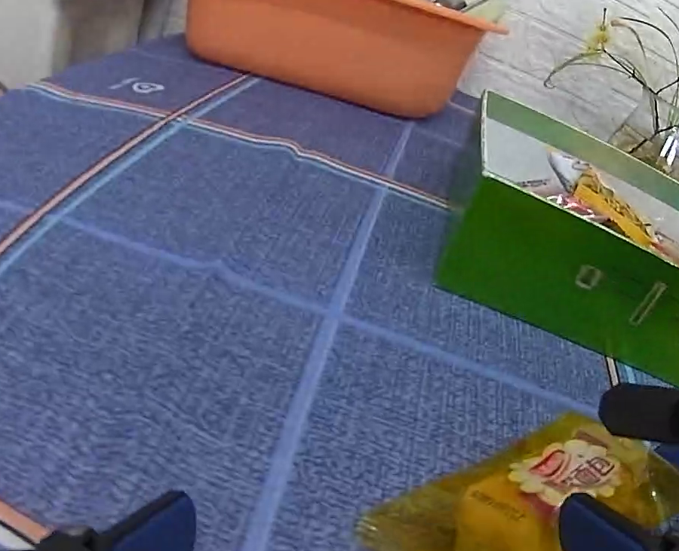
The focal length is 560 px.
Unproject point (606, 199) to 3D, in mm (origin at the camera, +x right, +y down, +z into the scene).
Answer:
(160, -51, 314)

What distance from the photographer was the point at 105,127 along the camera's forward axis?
351 millimetres

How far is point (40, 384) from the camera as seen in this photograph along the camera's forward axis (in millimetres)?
178

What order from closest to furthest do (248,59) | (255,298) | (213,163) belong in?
(255,298) → (213,163) → (248,59)

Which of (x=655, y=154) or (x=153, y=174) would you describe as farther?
(x=655, y=154)

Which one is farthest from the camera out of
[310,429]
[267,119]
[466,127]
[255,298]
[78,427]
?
[466,127]

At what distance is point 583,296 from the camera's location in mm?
272

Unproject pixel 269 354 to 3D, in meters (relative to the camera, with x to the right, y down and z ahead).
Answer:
(-0.028, 0.031, 0.221)

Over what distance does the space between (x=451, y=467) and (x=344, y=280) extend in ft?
0.364

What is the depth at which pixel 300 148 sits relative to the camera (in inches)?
15.45

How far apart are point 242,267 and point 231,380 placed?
0.072 m

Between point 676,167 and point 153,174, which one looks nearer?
point 153,174

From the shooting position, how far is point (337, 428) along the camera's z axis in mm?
199

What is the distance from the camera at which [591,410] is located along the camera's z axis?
0.807ft

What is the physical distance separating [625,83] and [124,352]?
0.697 meters

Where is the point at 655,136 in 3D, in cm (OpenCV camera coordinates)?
(36.4, -17.6, 57.3)

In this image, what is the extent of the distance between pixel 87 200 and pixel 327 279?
0.445 feet

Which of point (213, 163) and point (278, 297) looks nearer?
point (278, 297)

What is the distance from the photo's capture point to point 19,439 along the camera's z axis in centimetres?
15.8

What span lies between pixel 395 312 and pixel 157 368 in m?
0.116

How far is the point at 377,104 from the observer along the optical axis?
1.661 feet

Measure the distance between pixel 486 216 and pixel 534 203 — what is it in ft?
0.079

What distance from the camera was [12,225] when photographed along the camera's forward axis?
24.5 centimetres
